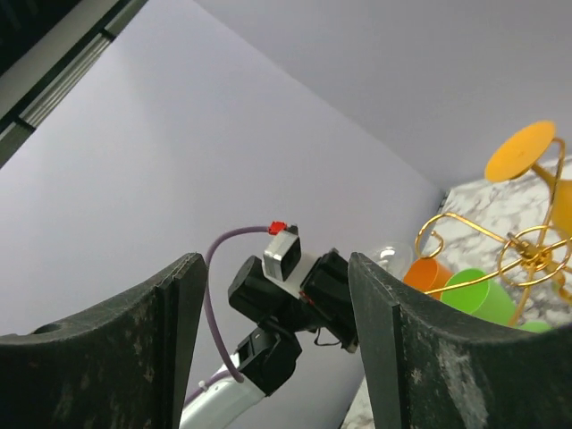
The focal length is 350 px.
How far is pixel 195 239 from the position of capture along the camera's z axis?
795 mm

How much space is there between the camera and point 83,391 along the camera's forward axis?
6.3cm

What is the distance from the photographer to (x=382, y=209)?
971mm

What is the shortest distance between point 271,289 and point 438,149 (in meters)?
0.690

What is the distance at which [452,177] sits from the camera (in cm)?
97.8

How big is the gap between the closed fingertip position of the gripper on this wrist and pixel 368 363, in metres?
0.056

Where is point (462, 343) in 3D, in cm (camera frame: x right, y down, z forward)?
(2.6, 1.9, 5.1)

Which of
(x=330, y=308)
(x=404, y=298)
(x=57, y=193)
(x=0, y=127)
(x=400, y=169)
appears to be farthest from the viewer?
(x=0, y=127)

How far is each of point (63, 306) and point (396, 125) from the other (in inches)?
34.20

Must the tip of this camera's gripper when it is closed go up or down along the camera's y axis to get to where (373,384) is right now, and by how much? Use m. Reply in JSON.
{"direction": "down", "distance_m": 0.032}

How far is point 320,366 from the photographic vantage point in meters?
0.860

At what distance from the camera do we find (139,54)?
2.643 ft

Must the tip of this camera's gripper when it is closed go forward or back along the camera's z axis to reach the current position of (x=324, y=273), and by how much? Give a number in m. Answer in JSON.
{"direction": "forward", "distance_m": 0.230}

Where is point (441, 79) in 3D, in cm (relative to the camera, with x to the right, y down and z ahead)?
(31.3, -28.1, 71.3)

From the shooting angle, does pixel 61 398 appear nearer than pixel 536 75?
Yes

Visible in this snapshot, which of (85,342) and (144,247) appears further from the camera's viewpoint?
(144,247)

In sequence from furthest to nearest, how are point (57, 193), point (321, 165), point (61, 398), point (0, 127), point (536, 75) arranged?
point (0, 127) > point (321, 165) > point (57, 193) > point (536, 75) > point (61, 398)

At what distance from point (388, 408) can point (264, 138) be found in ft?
2.736

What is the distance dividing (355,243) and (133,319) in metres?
0.874

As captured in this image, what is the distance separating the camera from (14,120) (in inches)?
66.70

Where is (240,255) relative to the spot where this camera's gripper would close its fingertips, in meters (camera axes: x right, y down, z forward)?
(-0.107, 0.070, 0.674)

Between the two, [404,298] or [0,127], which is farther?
[0,127]

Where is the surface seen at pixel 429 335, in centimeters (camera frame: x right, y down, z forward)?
(2.6, 2.2, 6.4)

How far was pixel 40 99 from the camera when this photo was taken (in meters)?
1.734

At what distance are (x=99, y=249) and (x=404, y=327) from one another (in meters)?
0.778

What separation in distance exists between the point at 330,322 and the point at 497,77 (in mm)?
571

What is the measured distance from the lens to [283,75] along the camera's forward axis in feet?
3.026
